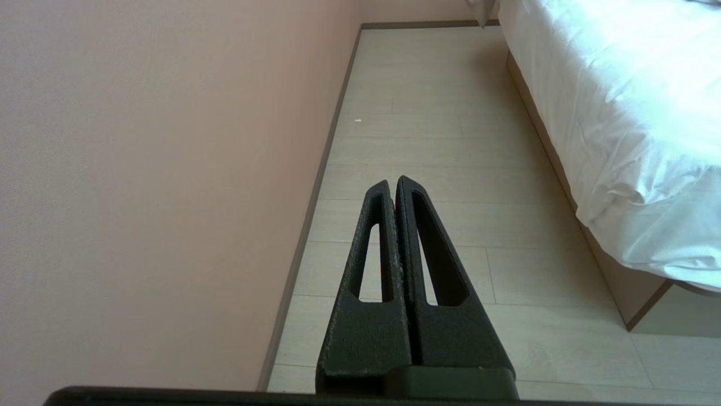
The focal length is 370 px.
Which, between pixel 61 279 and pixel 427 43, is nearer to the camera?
pixel 61 279

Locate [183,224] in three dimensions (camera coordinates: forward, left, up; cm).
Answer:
(54.5, 26.2, -2.4)

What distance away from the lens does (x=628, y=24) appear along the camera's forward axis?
2.774 ft

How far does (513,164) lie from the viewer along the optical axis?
4.540ft

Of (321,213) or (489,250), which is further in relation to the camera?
(321,213)

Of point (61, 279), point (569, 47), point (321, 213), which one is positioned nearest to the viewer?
point (61, 279)

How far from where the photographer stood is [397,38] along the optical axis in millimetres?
2303

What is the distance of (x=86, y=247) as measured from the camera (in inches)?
14.85

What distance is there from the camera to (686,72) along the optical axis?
2.167 ft

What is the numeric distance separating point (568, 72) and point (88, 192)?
3.099 feet

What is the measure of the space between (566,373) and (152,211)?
91.4cm

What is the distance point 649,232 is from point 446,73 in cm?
149.7

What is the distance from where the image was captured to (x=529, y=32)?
3.868 ft

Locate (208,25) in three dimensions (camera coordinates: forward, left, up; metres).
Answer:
(0.596, 0.246, 0.297)

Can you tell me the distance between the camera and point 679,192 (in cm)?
56.8

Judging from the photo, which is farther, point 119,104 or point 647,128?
point 647,128

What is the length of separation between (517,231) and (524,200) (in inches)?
5.93

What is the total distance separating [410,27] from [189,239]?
7.550 feet

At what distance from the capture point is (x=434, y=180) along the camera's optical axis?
1.350 m

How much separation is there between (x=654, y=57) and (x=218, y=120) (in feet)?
2.745

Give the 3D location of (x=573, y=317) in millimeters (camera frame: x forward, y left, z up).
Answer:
(943, -546, -279)

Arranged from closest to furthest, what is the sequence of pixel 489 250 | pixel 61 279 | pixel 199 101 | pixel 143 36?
pixel 61 279
pixel 143 36
pixel 199 101
pixel 489 250

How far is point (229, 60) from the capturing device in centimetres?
66.9
